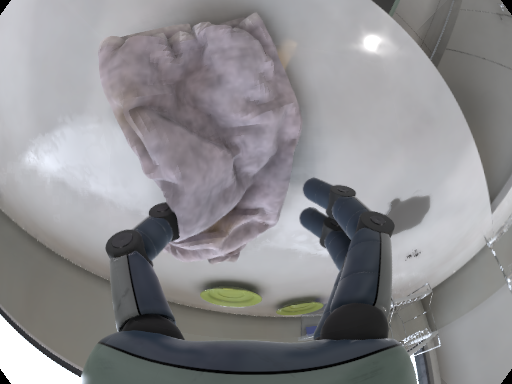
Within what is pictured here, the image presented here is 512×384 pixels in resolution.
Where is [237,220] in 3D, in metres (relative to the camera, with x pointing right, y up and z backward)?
(-0.016, -0.024, -0.157)

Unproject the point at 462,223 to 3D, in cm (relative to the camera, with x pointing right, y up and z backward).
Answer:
(51.1, -7.8, -25.4)

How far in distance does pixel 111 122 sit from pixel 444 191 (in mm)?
432

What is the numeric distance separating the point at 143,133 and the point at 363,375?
110mm

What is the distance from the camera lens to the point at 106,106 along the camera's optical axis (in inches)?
4.59

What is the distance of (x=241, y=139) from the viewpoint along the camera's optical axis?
0.117 m

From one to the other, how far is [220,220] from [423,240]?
0.404 metres

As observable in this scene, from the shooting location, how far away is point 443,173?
0.164 meters

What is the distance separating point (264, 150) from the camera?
125 mm

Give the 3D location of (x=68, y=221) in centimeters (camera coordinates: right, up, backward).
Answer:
(-35.3, -5.6, -22.3)

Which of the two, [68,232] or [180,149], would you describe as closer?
[180,149]

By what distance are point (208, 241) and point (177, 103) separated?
0.107m

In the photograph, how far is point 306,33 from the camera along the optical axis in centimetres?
9.2

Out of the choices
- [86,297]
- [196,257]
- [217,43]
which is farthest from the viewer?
[86,297]

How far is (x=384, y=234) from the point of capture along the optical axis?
6.1cm

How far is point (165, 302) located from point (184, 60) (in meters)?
0.120

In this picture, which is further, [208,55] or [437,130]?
[437,130]

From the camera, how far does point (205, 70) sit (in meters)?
0.089

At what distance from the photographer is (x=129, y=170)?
16.2 centimetres

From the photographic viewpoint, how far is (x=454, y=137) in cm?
12.9

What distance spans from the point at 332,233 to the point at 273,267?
8.07 inches

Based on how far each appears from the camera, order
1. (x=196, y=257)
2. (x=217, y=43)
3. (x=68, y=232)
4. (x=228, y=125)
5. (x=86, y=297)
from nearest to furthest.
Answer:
(x=217, y=43) < (x=228, y=125) < (x=196, y=257) < (x=68, y=232) < (x=86, y=297)

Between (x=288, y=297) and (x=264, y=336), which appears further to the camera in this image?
(x=264, y=336)
